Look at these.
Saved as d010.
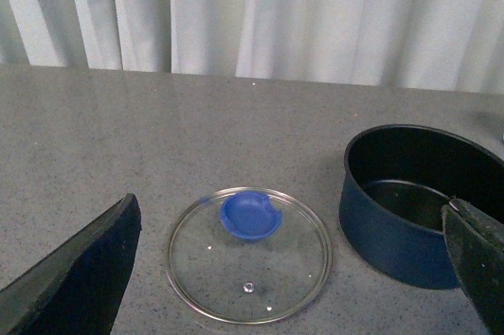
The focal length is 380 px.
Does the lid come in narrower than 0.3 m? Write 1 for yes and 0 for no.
1
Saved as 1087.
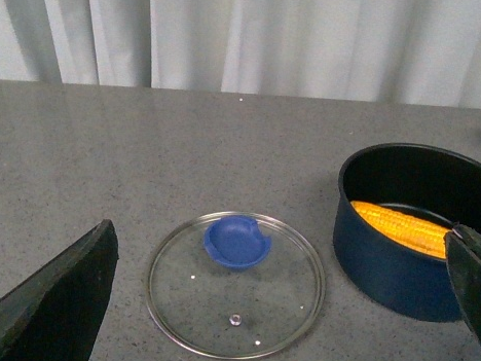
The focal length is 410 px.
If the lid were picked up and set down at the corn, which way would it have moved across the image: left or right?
right
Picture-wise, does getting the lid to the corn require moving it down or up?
up
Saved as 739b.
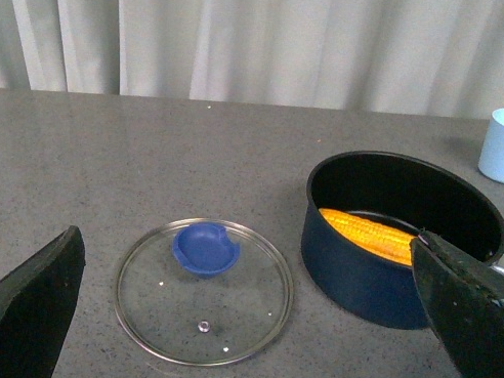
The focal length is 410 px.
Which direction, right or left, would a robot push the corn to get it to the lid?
left
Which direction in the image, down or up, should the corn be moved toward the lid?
down
